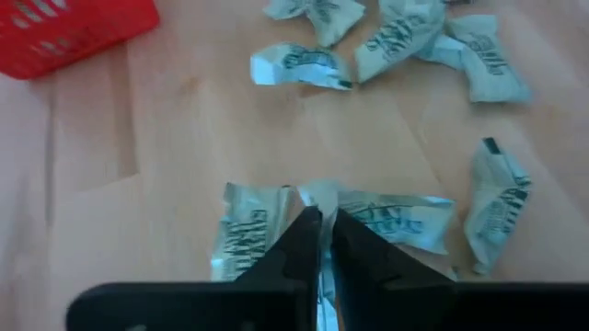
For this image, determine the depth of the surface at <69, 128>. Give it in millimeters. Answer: 159 mm
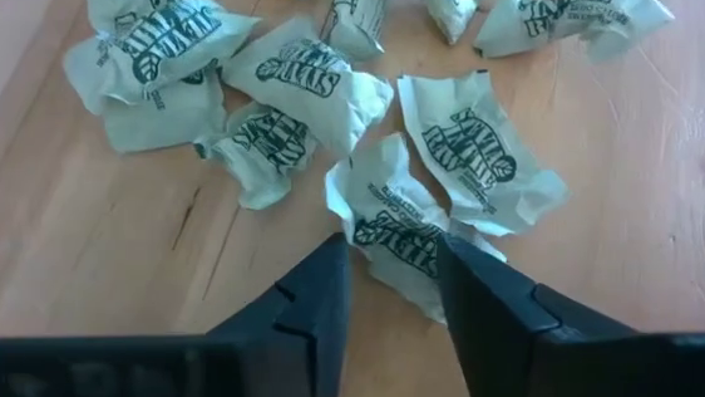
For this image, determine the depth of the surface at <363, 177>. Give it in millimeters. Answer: 105 mm
